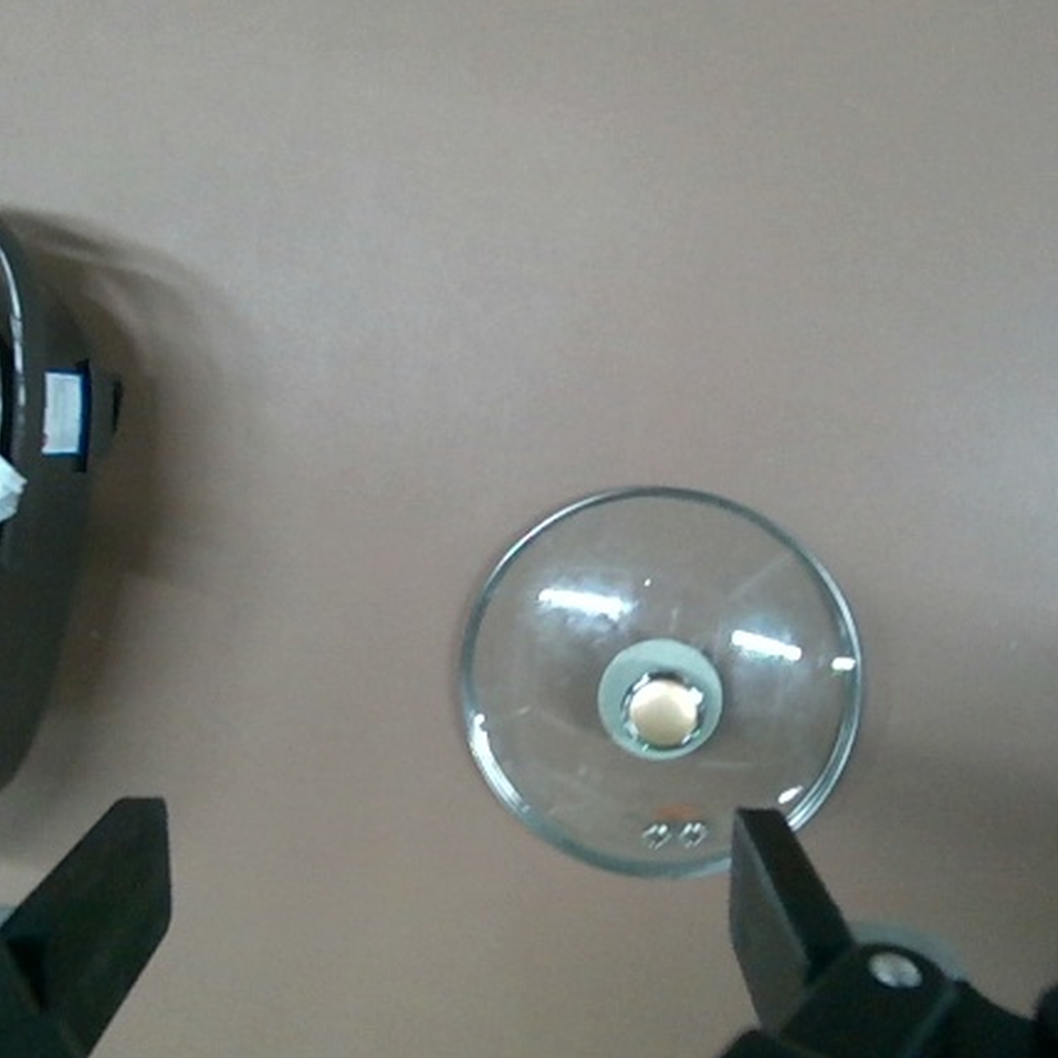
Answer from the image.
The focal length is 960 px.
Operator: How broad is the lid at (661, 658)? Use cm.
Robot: About 24.2 cm.
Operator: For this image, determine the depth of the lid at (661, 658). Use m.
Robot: About 0.547 m.
